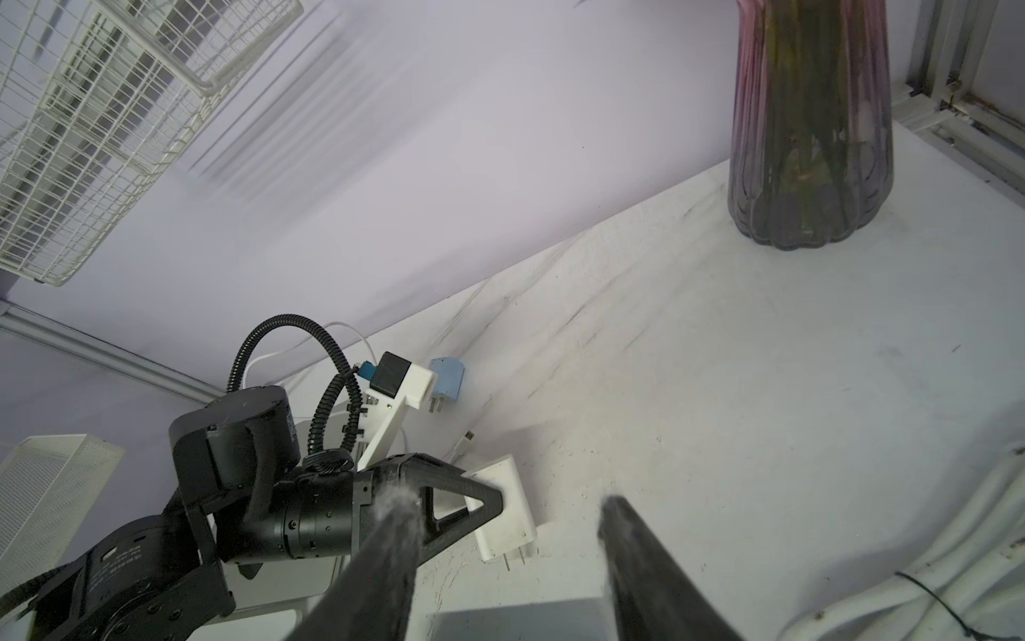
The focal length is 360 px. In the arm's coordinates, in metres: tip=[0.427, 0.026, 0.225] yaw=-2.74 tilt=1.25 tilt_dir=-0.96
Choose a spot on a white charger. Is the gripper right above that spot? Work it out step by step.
White charger: pixel (513, 528)
Going straight down, the gripper lands at: (681, 599)
Offset right in the picture: about -0.102 m
Offset up in the picture: about 0.043 m
Picture right, in the arm's axes = (cos(yaw), sin(yaw)) = (cos(-2.74), sin(-2.74)) = (-0.920, -0.391)
Picture up, in the arm's axes = (-sin(yaw), cos(yaw)) = (0.391, -0.920)
Move = offset right * picture right + offset up * picture up = -0.102 * (-0.920, -0.391) + 0.043 * (0.391, -0.920) = (0.111, 0.000) m
New position = tip + move = (0.427, 0.026) + (0.111, 0.000) = (0.538, 0.026) m
Distance to move = sqrt(0.111^2 + 0.000^2) = 0.111 m
Lined up (within 0.02 m)? 0.111 >= 0.02, so no
